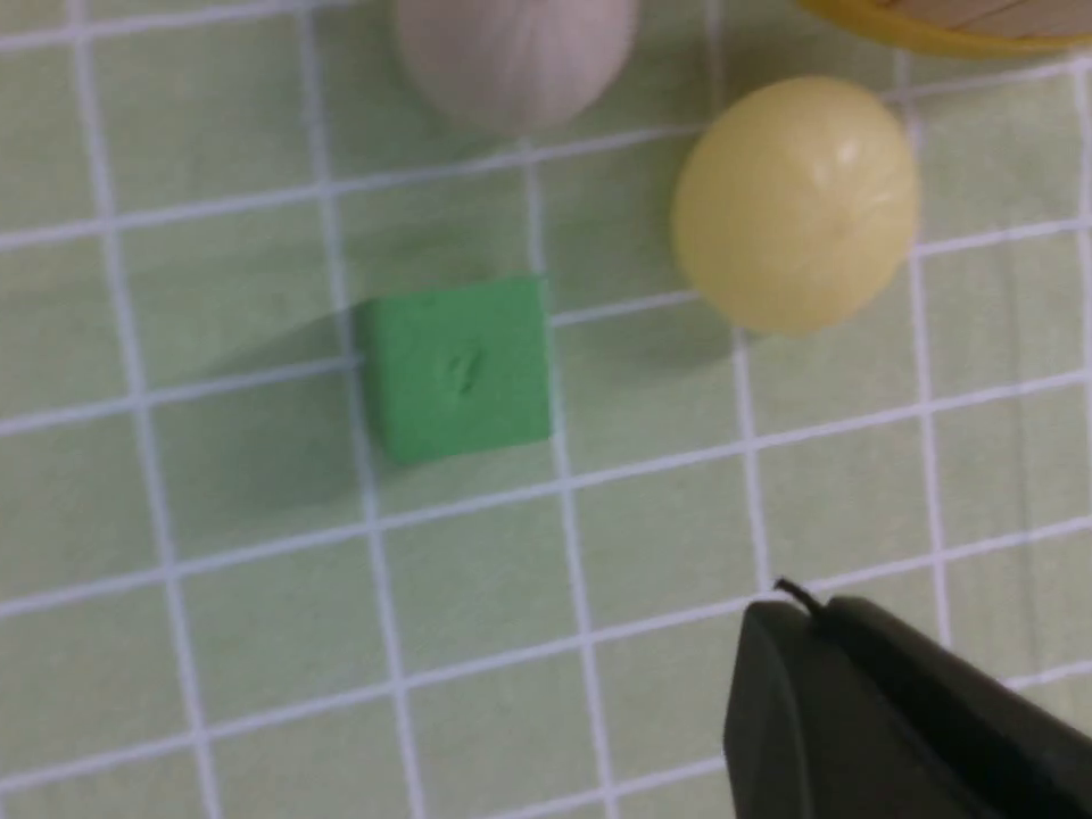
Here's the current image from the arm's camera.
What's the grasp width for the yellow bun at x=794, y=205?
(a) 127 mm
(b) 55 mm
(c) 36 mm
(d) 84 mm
(b)
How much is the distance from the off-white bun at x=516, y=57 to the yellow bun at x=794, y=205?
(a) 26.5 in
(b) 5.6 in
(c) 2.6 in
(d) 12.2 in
(c)
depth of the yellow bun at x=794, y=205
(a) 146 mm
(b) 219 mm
(b)
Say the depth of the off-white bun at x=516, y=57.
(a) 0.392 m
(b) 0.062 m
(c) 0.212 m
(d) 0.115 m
(c)
